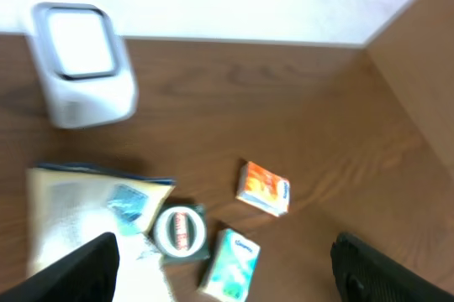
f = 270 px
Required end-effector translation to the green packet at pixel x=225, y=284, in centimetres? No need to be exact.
right 0 / down 18 / forward 13
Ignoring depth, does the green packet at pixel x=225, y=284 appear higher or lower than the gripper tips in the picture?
lower
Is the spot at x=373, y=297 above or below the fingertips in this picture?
below
